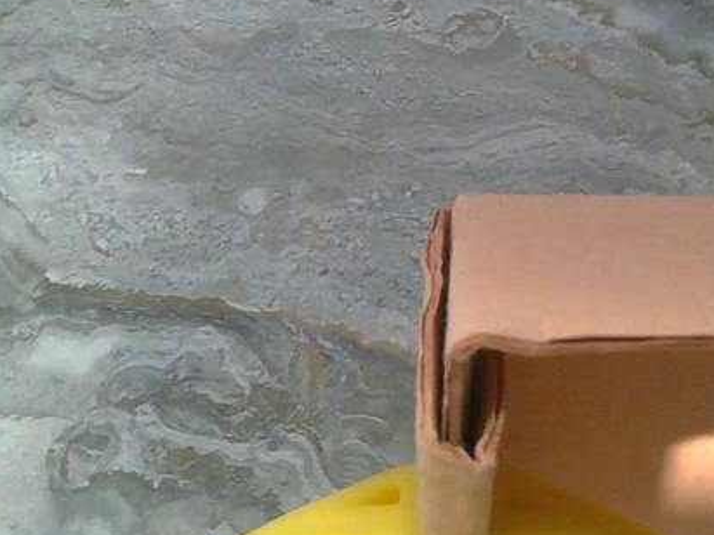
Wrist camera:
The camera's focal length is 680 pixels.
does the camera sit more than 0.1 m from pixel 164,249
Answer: Yep
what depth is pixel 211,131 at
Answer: Approximately 0.254 m
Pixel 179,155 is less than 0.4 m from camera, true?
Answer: Yep
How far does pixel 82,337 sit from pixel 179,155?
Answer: Approximately 0.072 m
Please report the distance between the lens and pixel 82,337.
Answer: Approximately 0.247 m
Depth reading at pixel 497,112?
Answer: Approximately 0.211 m
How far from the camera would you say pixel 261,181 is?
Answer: Approximately 0.238 m
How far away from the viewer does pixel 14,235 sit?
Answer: Approximately 0.276 m
